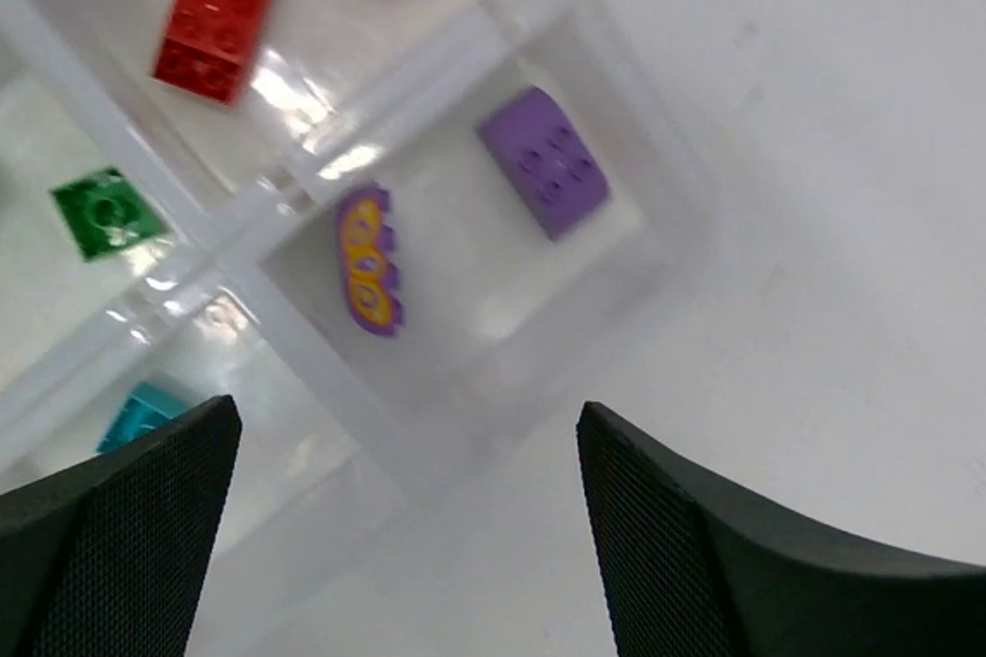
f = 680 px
**Question:** With the wrist camera held in place, toward which side should the red plastic brick at pixel (221, 4) be moved to centre it horizontally in the image?
**Answer:** Right.

**Question:** If the robot picked up the red plastic brick at pixel (221, 4), would it need to carry it left or right to reach the purple lego at pixel (528, 135)?
**Answer:** Right.

